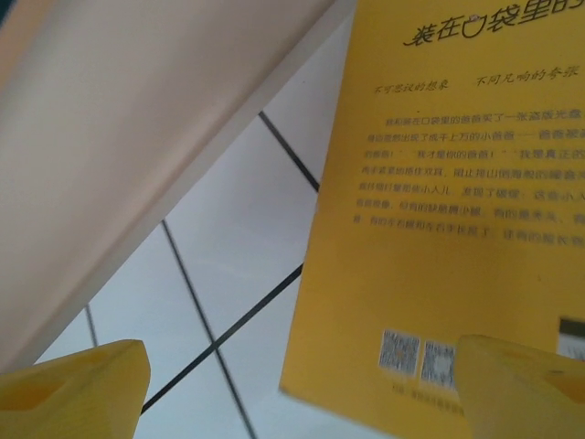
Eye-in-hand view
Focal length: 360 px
What depth does the camera see point (347, 114) at?
=> Approx. 171 mm
Range to point (506, 328)?
=> Approx. 118 mm
Determine the distance from the yellow book located at (439, 229) to point (395, 377).
=> Approx. 58 mm
How far away does the yellow book located at (439, 229) sit from the point where this was shot?
=> Approx. 138 mm
If you measured straight from point (506, 328) to point (372, 129) with a ruler, what would you get?
=> Approx. 96 mm
Which of point (395, 377) or point (372, 129) is the shorter distance from the camera?
=> Point (395, 377)
Quick sanity check: point (561, 137) more than 300 mm out from the camera? True or false?
=> False
How much distance separates the camera from point (580, 226)?
=> Approx. 115 mm
